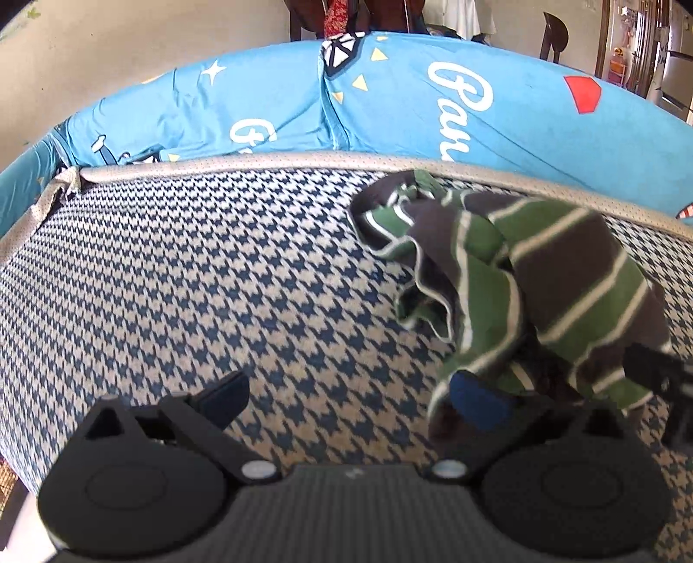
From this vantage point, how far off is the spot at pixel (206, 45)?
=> 101 centimeters
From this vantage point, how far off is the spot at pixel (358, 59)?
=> 33 centimeters
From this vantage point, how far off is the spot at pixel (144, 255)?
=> 33 centimeters
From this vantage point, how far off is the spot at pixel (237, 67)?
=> 36 centimeters
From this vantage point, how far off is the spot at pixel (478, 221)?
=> 18 centimeters
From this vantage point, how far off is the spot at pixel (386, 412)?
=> 21 centimeters
